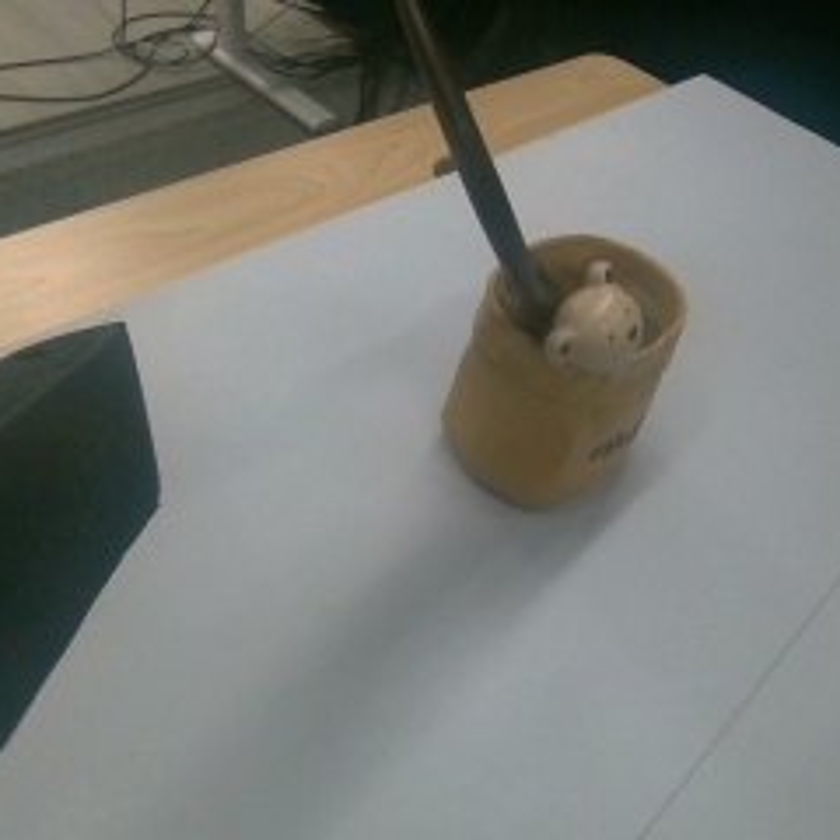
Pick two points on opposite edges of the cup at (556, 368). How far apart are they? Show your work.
Actual span ~ 6.7 cm
Edge pixels: (473, 333), (644, 406)
Span in pixels = sqrt((644 - 473)**2 + (406 - 333)**2) = 186 px
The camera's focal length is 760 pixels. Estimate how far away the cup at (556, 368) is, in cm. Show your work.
Distance from the camera = focal length * actual span / span in pixels = 760 * 6.7 / 186 = 27.4 cm
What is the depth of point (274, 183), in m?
0.46
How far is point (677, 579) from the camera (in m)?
0.29
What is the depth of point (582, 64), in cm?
64.1
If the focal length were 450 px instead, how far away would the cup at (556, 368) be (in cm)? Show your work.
Distance from the camera = focal length * actual span / span in pixels = 450 * 6.7 / 186 = 16.2 cm
